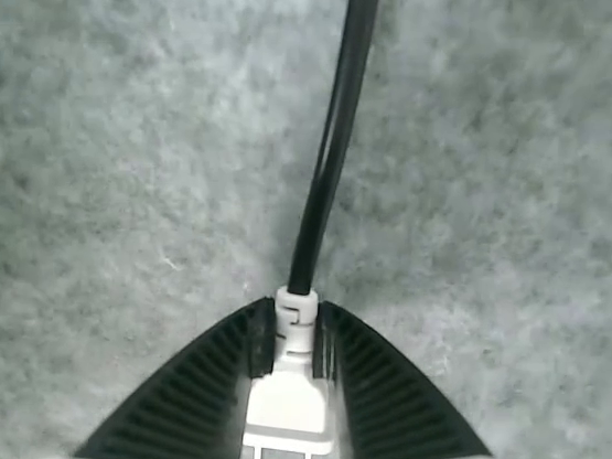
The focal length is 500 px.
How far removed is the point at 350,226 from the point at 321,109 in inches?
1.11

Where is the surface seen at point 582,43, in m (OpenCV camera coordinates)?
(0.056, -0.037, 0.099)

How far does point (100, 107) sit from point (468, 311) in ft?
0.324

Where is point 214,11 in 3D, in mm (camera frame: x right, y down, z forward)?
(-18, -43, 101)

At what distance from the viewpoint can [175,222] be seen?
0.394 feet

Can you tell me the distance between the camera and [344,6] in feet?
0.324

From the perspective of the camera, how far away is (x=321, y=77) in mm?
104

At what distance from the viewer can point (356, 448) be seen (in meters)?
0.083

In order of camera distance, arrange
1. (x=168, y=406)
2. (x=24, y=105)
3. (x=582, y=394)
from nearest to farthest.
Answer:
(x=168, y=406)
(x=24, y=105)
(x=582, y=394)

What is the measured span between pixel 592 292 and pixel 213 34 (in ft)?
0.351

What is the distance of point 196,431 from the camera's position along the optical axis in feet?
0.281

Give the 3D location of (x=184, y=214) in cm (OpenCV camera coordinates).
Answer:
(-2.9, -0.4, 11.9)

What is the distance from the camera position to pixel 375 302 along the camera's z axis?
0.413ft

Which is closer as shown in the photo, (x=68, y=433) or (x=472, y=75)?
(x=472, y=75)

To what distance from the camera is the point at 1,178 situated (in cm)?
11.8

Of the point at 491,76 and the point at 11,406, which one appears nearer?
the point at 491,76

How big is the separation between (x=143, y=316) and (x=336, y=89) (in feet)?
0.252

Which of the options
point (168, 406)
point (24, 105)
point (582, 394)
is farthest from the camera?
point (582, 394)

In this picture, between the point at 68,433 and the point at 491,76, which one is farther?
the point at 68,433

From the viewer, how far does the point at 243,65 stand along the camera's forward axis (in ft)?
0.343

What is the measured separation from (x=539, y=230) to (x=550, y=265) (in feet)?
0.033

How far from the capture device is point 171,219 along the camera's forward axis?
4.72 inches

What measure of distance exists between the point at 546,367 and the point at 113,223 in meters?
0.117
